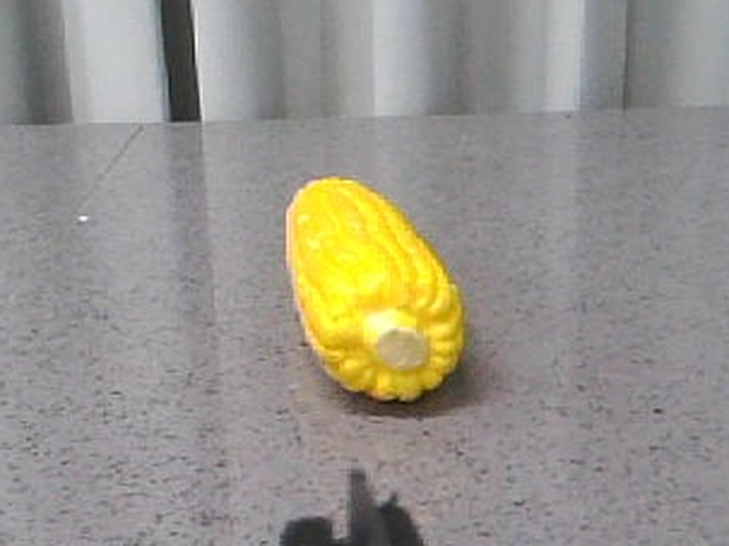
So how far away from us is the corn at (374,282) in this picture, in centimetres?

Roughly 36.3 cm.

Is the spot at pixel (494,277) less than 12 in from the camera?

no

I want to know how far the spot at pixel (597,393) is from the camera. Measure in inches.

Estimated at 15.1 in.

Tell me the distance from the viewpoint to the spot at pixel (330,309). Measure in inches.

Approximately 14.3 in.

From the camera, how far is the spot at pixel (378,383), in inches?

I'd say 14.4 in.

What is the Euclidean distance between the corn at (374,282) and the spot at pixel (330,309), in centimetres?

Roughly 1.6 cm.

